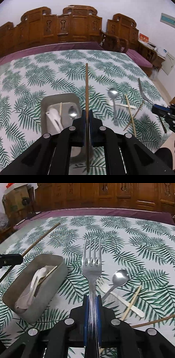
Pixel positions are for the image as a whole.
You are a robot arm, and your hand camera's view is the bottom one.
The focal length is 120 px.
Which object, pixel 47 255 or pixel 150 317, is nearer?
pixel 150 317

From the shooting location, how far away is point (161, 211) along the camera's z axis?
0.921 metres

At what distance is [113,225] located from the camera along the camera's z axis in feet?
1.858

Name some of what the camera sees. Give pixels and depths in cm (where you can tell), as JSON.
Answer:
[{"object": "grey metal tray", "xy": [54, 265]}, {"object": "leaf-print tablecloth", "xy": [159, 256], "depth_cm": 34.8}, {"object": "metal fork", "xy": [92, 271], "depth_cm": 14.8}, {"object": "white flat utensil", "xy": [128, 303], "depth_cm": 24.9}]

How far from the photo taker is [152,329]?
66 mm

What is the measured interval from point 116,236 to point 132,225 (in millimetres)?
142

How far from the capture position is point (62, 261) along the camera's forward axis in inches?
12.72

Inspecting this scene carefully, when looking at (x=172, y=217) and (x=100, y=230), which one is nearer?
(x=100, y=230)

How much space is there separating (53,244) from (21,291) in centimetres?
27.0

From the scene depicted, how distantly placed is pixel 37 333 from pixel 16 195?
7.218ft

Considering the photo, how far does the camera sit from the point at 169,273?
289 millimetres

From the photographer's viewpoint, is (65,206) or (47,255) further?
(65,206)

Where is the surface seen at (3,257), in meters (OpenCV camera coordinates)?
(-0.142, -0.022, 0.160)

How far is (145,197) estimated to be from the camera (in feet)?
3.084

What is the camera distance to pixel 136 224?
1.774 feet

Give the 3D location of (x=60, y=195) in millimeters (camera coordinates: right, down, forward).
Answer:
(-410, -1087, 1418)

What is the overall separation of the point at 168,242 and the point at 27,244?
712 mm

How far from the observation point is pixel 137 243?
0.420m
